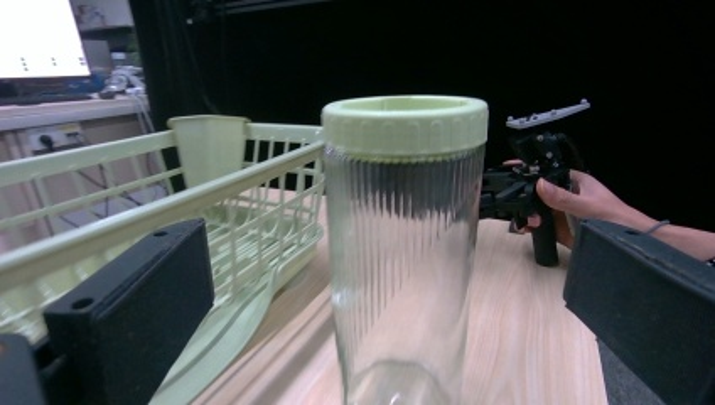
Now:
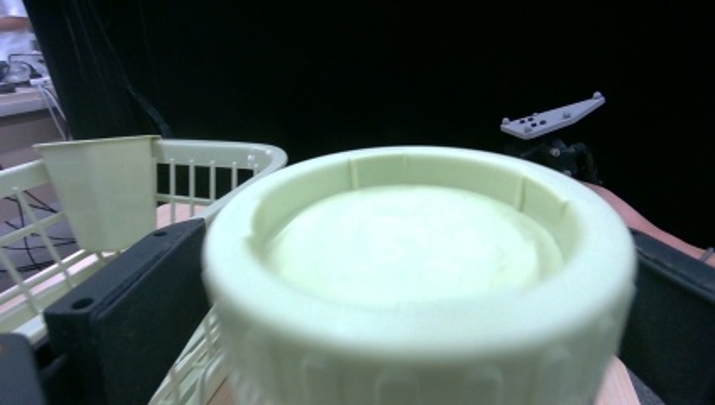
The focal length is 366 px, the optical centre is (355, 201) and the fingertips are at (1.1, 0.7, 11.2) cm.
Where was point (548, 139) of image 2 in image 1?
[539, 128]
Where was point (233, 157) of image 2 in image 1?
[303, 135]
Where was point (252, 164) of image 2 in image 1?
[316, 140]
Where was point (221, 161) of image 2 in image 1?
[294, 137]
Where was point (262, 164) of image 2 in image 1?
[323, 140]
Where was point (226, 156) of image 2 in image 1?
[298, 134]
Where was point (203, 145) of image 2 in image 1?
[281, 127]
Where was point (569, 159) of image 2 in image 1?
[552, 144]
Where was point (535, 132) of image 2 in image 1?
[527, 123]
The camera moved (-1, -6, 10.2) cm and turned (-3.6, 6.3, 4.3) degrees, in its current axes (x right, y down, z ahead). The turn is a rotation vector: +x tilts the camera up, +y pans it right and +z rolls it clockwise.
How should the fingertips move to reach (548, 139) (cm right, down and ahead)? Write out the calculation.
In image 1: (539, 128)
Lens distortion: small
With the camera's turn undone = (539, 128) rotated by (3.6, -6.3, -4.3) degrees = (487, 96)
Disparity in x = 487 - 548 = -61 px
Pixels from centre = 487 - 355 = 132 px
Depth = (focal length × move right - pixels from centre × move ahead) / disparity = (366 × (-1) - 132 × 10.2) / (-61) = (-366 - 1346.4) / (-61) = -1712.4 / (-61) = 28.1 cm
Right of the camera ≈ 14.9 cm
Down from the camera ≈ -4.9 cm
From the fingertips = (right, down, depth) - fingertips = (14.9, -4.9, 28.1) - (1.1, 0.7, 11.2) = (13.8, -5.6, 16.9) cm
Between the fingers? no
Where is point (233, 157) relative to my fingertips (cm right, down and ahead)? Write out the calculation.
In image 1: (303, 135)
Lens distortion: small
With the camera's turn undone = (303, 135) rotated by (3.6, -6.3, -4.3) degrees = (254, 115)
Disparity in y = 115 - 157 = -42 px
Pixels from centre = 115 - 201 = -86 px
Depth = (focal length × move down - pixels from centre × move ahead) / disparity = (366 × (-6) - (-86) × 10.2) / (-42) = (-2196 - (-877.2)) / (-42) = -1318.8 / (-42) = 31.4 cm
Right of the camera = (x - centre x) × depth / focal length = (233 - 355) × 31.4 / 366 = -10.5 cm
Down from the camera = (y - centre y) × depth / focal length = (157 - 201) × 31.4 / 366 = -3.8 cm
From the fingertips = (right, down, depth) - fingertips = (-10.5, -3.8, 31.4) - (1.1, 0.7, 11.2) = (-11.6, -4.5, 20.2) cm
Between the fingers? no
